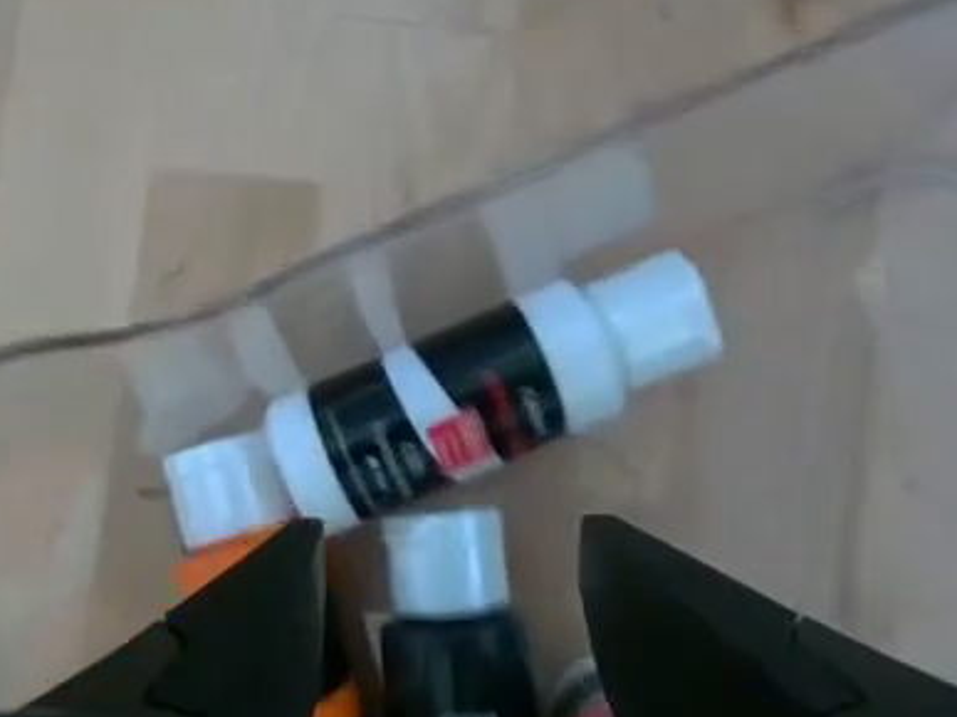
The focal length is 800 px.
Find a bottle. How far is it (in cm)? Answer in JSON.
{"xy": [443, 631], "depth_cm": 15.9}
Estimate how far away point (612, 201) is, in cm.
19.9
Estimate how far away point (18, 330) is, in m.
0.213
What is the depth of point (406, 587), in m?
0.164
